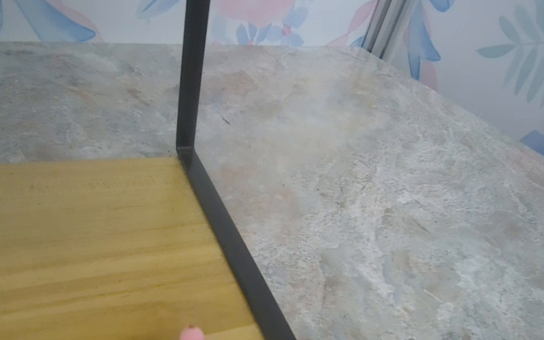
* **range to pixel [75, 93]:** 28.8 centimeters
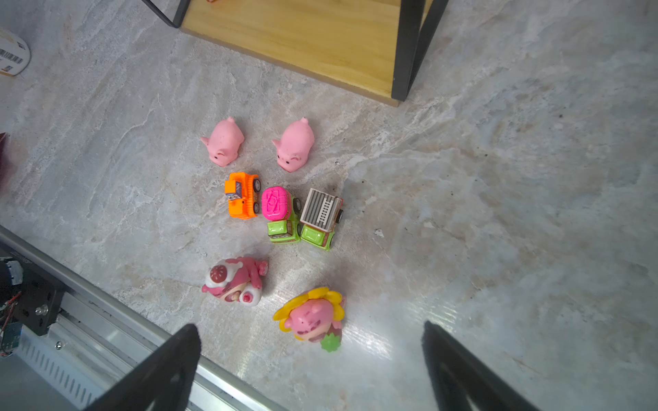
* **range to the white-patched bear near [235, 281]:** 19.7 centimeters
